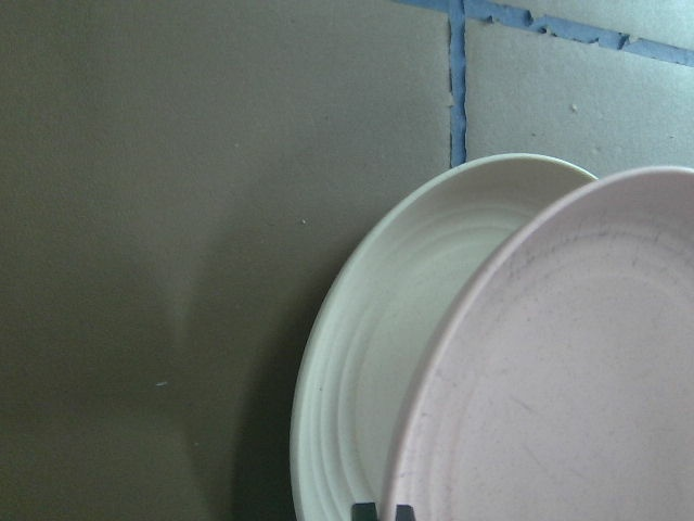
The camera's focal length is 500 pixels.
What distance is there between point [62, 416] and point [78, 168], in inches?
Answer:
about 3.3 inches
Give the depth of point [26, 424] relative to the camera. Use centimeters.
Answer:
about 16.8 centimeters
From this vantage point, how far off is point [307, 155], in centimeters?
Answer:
about 20.8 centimeters
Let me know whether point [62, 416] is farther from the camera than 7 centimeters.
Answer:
yes
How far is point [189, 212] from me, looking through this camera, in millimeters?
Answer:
about 188 millimeters
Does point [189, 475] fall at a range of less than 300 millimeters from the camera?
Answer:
yes
